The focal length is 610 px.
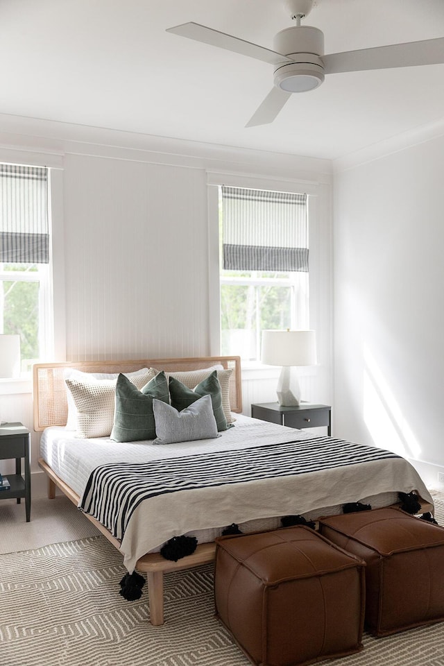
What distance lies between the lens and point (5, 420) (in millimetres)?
4414

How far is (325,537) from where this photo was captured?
9.07 feet

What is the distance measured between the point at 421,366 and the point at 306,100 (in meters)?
2.19

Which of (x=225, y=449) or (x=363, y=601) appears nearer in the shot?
(x=363, y=601)

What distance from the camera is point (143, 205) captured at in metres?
4.87

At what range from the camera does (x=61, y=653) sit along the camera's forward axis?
235cm

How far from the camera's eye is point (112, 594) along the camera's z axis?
2.84 meters

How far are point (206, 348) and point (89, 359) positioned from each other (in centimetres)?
99

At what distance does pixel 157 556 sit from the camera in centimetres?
254

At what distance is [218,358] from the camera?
5043 mm

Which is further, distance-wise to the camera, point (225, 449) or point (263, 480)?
point (225, 449)

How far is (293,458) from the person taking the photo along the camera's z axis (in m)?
3.30

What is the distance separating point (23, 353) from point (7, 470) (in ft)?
2.82

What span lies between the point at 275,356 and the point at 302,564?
2.74 metres

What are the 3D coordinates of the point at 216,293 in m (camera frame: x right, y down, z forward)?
(-0.04, -0.34, 5.16)

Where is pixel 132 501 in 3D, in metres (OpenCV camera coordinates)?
(-0.39, 0.74, 2.66)

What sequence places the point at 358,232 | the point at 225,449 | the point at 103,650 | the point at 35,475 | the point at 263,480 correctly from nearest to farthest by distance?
the point at 103,650 → the point at 263,480 → the point at 225,449 → the point at 35,475 → the point at 358,232

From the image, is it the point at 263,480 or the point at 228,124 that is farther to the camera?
the point at 228,124

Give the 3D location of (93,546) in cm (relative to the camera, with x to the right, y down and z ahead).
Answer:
(-74, 123, 349)

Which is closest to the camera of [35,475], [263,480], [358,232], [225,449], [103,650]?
[103,650]

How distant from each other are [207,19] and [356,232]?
9.38ft

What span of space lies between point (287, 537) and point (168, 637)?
2.06ft

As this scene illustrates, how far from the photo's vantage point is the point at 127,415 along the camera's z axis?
390 centimetres
